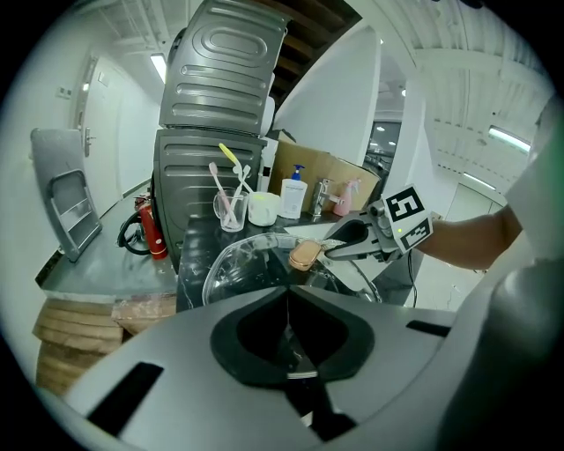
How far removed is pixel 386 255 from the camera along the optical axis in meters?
0.211

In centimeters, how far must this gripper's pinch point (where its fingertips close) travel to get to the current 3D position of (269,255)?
18.5

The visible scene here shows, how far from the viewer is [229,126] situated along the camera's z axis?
50.8 centimetres

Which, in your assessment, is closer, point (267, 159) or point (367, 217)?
point (367, 217)

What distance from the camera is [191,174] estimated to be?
528mm

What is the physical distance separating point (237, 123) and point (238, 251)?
0.589m

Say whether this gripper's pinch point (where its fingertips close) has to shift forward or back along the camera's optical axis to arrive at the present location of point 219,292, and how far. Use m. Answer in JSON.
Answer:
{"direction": "forward", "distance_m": 0.070}

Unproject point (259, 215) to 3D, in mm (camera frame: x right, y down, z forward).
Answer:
(-71, -22, 395)

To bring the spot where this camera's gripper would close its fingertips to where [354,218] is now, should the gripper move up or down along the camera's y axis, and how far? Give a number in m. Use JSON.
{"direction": "up", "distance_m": 0.063}

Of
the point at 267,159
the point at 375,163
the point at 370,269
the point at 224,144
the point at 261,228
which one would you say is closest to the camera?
the point at 370,269

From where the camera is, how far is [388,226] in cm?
19.1

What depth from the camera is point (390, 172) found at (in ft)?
4.533

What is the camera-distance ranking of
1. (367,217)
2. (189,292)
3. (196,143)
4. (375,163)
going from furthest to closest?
(375,163), (196,143), (367,217), (189,292)

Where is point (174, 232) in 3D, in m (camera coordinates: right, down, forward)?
(-0.591, 0.052, 0.601)

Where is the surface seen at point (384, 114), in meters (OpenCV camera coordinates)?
(3.837, -4.088, 3.456)

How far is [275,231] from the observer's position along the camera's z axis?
40.6 cm

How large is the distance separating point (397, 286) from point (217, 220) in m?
0.532

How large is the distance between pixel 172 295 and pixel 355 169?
1.289 metres

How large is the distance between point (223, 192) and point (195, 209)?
399 mm

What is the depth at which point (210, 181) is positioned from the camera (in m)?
0.585

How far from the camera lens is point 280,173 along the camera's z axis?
0.884 m

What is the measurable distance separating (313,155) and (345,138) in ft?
2.420

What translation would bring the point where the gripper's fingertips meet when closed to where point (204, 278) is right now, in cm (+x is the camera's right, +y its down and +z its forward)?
(-14.2, 4.3, 8.8)

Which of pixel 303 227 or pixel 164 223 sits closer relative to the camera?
pixel 303 227

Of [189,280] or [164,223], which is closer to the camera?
[189,280]

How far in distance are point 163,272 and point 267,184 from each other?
3.474 feet

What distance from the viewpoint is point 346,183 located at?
648 mm
